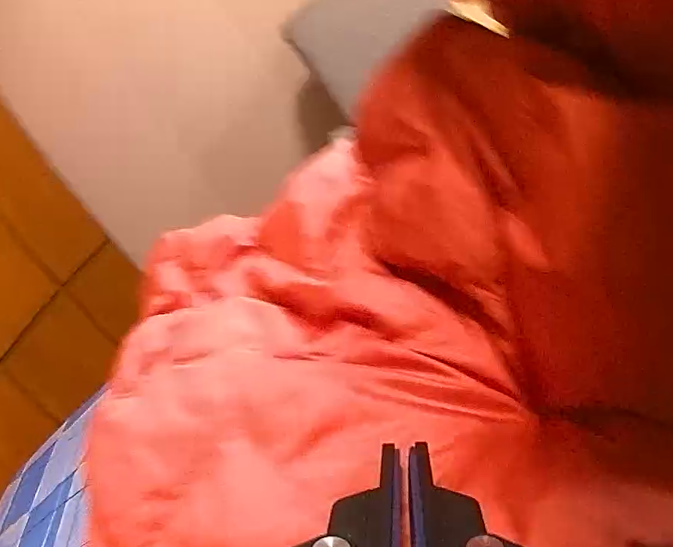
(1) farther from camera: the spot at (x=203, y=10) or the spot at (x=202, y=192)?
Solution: The spot at (x=202, y=192)
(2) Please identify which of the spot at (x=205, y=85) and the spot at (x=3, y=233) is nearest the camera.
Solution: The spot at (x=3, y=233)
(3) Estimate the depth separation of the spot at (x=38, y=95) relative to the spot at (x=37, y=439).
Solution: 0.4m
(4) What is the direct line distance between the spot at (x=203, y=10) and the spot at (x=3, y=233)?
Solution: 0.9m
